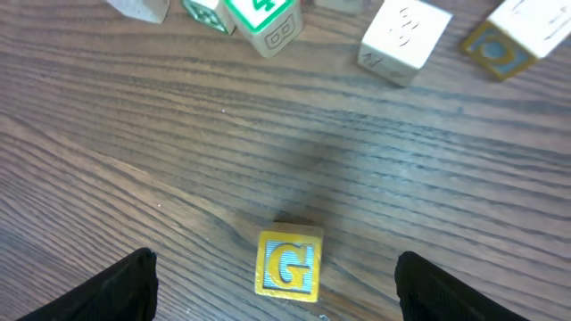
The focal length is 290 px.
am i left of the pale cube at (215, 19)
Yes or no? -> no
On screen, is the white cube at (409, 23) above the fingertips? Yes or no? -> yes
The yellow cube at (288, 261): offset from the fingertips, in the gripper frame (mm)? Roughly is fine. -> right by 3 millimetres / down by 28 millimetres / forward by 30 millimetres
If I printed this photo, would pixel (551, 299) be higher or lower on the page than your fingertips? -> lower
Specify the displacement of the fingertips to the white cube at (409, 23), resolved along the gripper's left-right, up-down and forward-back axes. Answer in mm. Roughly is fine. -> right by 59 millimetres / up by 73 millimetres / forward by 78 millimetres
